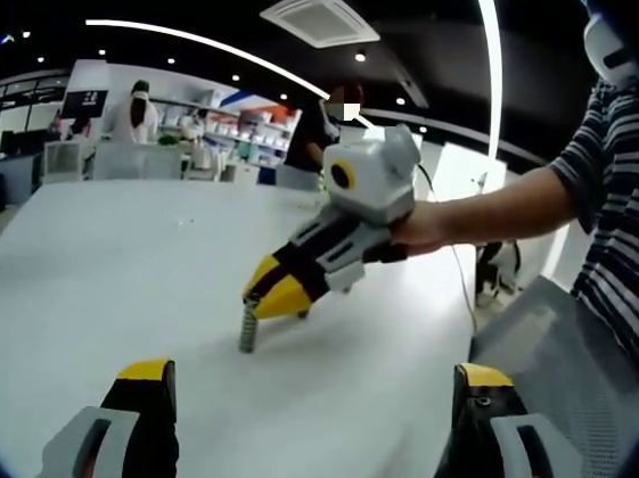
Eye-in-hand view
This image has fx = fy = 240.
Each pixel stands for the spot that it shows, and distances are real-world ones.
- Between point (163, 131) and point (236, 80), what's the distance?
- 181.5 cm
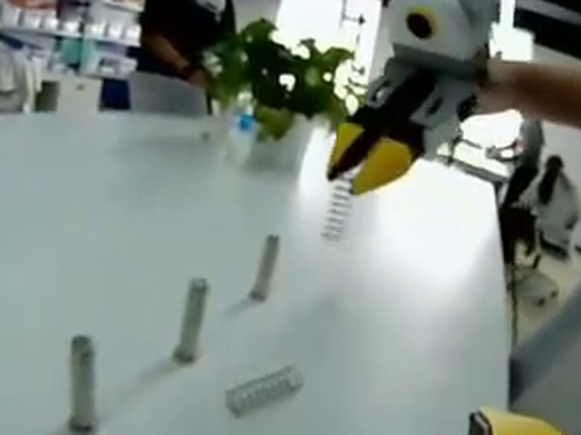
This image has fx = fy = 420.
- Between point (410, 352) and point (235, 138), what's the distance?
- 78.2 cm
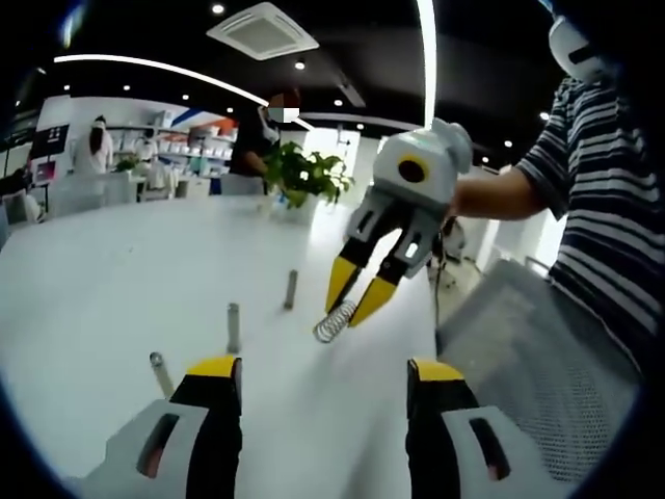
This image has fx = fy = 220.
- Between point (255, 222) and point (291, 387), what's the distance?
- 66.1 cm
